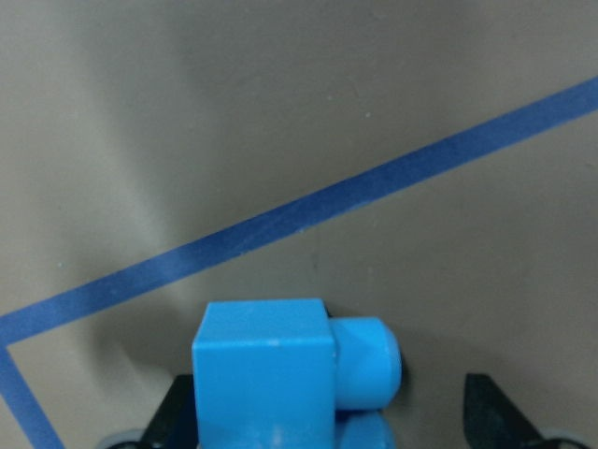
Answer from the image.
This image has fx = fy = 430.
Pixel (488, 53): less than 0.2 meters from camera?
Yep
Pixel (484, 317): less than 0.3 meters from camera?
Yep
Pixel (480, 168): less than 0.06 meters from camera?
Nope
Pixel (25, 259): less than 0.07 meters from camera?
Nope
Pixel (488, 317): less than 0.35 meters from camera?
Yep
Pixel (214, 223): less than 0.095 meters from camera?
Nope
